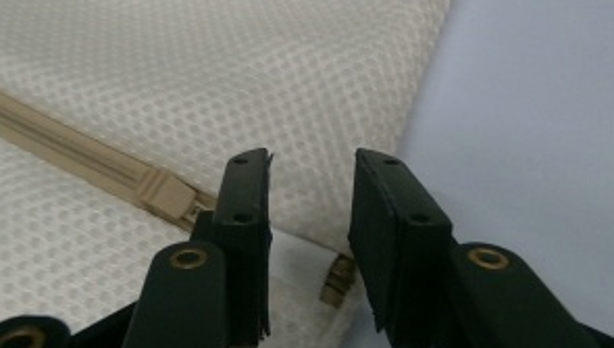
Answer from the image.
Which has more distance from the camera: the slider at pixel x=167, y=194 or point x=438, y=326? Answer: The slider at pixel x=167, y=194 is the farther one.
Which is nearer to the camera, would you say: point x=485, y=36 or point x=229, y=132? Answer: Should be point x=229, y=132.
Under 8 cm from the camera, point x=192, y=36? Return a boolean. Answer: false
I want to know how far point x=192, y=36 is from the slider at pixel x=167, y=194. In centimeters, please. A rough figure will do. Answer: Roughly 7 cm.
So how far away from us is point x=100, y=267 in this picture (centimeters)? A rough figure will do. Answer: 11 cm from the camera.
Can you tell if point x=384, y=63 is closer to the camera than point x=61, y=34? Return a boolean. Answer: true
Kindly provide the distance between point x=229, y=132 and point x=438, y=326. In centimeters, please. A rough figure will do. Answer: It's about 8 cm.
